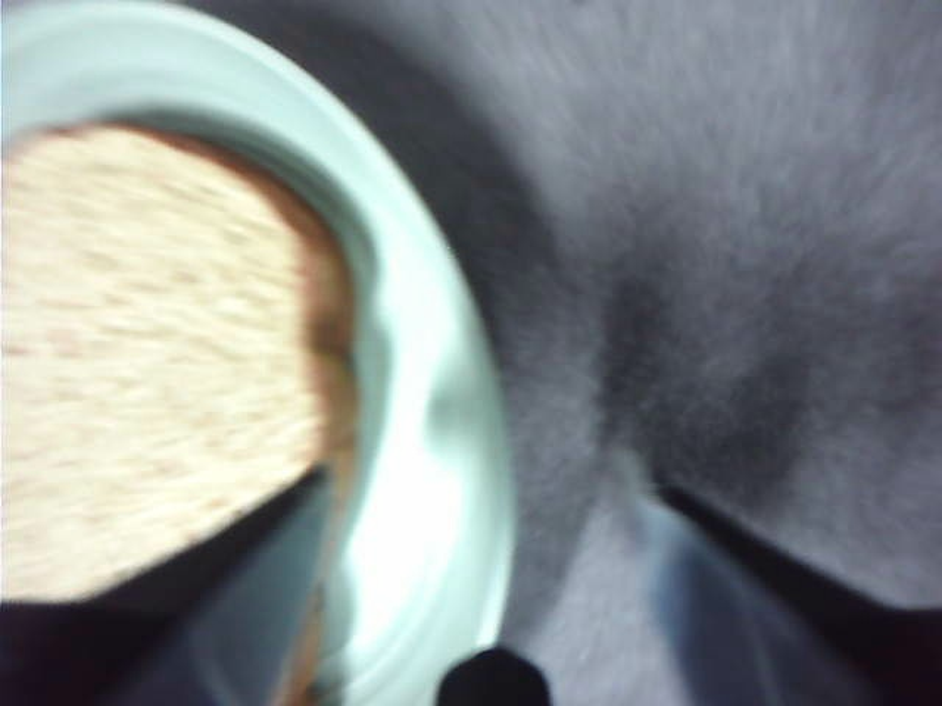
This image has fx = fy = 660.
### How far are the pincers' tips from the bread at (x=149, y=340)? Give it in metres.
0.085 m

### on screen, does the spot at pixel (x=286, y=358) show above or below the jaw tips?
above

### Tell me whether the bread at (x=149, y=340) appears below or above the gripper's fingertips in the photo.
above

